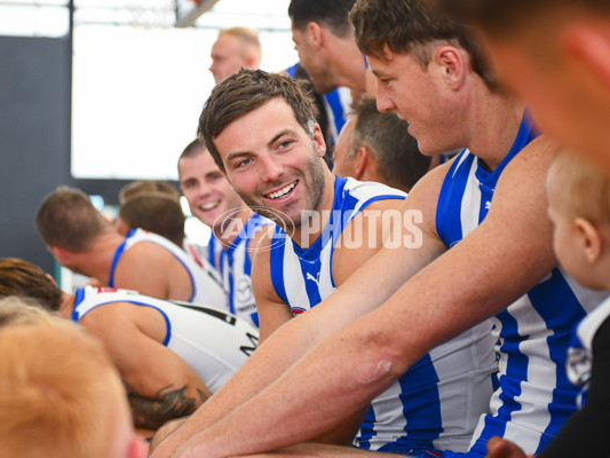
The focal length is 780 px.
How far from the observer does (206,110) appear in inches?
112

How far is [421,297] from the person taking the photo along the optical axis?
1651 mm

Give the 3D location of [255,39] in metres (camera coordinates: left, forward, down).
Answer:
(0.41, 6.49, -1.57)

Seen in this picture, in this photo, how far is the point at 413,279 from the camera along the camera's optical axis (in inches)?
66.9

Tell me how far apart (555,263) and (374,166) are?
1.76 metres

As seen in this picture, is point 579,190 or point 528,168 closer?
point 579,190

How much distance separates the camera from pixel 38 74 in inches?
519

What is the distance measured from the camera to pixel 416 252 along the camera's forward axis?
2.12 meters

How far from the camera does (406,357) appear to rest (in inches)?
66.8

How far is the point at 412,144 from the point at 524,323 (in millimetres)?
1526

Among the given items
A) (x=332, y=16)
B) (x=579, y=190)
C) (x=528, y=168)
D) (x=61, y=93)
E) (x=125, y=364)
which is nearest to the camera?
(x=579, y=190)

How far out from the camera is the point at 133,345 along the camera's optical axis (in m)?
3.33

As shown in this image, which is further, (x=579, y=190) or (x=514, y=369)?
(x=514, y=369)

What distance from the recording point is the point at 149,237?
189 inches

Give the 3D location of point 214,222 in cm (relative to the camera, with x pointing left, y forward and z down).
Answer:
(62, 537, -4)

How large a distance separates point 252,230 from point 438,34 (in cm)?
261

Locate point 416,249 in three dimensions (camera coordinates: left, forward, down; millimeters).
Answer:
(-303, 2126, 55)

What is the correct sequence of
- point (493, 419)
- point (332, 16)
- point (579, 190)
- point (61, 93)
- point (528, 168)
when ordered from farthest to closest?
1. point (61, 93)
2. point (332, 16)
3. point (493, 419)
4. point (528, 168)
5. point (579, 190)

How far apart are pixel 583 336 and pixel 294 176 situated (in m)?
1.60

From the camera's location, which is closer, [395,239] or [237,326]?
[395,239]

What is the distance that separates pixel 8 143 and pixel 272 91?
1131cm

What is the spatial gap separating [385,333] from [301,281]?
3.48 ft

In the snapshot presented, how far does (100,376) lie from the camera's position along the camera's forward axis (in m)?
1.08
